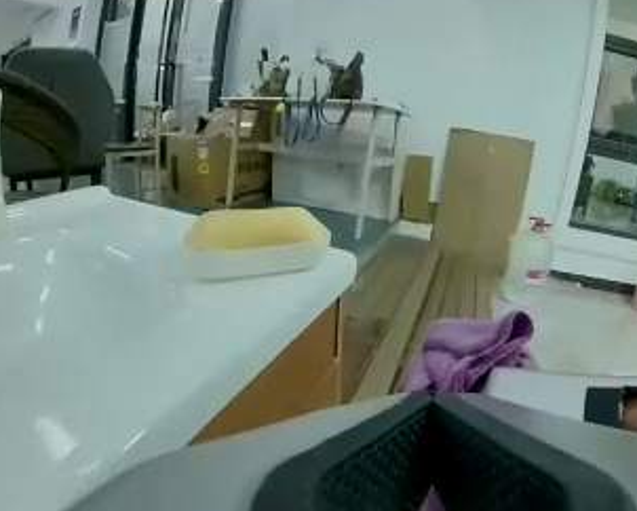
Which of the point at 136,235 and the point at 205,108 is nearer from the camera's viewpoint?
the point at 136,235

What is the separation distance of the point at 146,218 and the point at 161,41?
4408 millimetres

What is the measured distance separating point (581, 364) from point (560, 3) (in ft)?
7.825

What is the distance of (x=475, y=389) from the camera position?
0.474 feet

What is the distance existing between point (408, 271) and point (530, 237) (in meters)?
0.763

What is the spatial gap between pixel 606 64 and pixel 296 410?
2.946 meters

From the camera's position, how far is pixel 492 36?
1686 mm

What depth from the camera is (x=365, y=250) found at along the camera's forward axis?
1.712 metres

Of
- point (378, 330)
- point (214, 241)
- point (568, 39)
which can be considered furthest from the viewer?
point (568, 39)

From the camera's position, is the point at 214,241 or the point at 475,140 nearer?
the point at 214,241

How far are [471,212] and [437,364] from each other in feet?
7.187

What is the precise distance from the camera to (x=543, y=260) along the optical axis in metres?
1.541

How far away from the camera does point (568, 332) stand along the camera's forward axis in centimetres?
135.0

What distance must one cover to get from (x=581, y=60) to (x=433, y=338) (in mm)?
2499

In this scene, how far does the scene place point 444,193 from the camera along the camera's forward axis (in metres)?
2.144

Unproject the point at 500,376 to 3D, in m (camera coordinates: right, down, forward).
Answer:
(0.087, 0.064, 0.137)

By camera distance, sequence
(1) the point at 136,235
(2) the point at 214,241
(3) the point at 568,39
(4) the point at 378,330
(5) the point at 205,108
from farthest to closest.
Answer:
1. (5) the point at 205,108
2. (3) the point at 568,39
3. (4) the point at 378,330
4. (1) the point at 136,235
5. (2) the point at 214,241

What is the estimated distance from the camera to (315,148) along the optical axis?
2.115 metres

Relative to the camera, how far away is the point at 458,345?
0.564ft

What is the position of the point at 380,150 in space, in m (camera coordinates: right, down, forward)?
(0.380, -0.682, 1.983)

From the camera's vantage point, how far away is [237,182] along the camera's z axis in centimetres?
238.2

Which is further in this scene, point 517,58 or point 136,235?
point 517,58

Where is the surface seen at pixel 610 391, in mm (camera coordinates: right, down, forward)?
(111, 59, 87)
